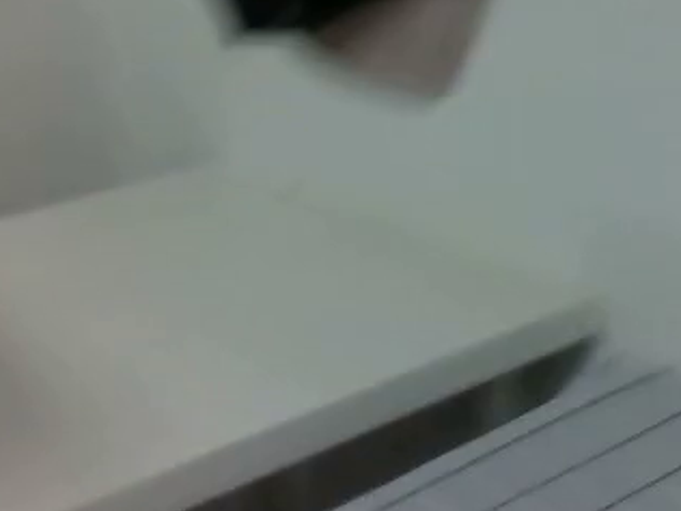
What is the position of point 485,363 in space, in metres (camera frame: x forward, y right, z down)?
(0.921, 0.103, 0.076)

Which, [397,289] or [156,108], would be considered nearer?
[397,289]

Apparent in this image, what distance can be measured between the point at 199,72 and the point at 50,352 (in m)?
0.434

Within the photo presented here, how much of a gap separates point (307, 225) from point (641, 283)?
321mm

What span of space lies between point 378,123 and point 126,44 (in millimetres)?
405

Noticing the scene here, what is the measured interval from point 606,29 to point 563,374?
0.860 ft

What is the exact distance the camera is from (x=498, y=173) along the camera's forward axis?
101.5 centimetres

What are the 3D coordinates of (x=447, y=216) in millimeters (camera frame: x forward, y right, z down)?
(1087, 89, -32)

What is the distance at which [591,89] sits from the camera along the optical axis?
897mm

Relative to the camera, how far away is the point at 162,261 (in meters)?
1.107

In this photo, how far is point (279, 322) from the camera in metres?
0.977

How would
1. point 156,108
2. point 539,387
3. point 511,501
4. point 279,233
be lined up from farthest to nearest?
point 156,108, point 279,233, point 539,387, point 511,501

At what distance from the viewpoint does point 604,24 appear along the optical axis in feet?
2.830

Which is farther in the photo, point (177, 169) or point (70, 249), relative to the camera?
point (177, 169)

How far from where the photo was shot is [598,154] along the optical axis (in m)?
0.918

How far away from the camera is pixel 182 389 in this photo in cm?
90.3

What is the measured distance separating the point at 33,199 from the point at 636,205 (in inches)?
29.79

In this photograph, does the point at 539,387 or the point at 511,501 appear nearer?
the point at 511,501

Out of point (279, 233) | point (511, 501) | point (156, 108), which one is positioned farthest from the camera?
point (156, 108)

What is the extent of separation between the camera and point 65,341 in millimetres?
987

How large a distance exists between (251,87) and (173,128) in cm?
17.0

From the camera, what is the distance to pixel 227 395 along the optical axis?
0.887 metres

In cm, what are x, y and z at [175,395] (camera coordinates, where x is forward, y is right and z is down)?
(89.4, -11.1, 9.4)
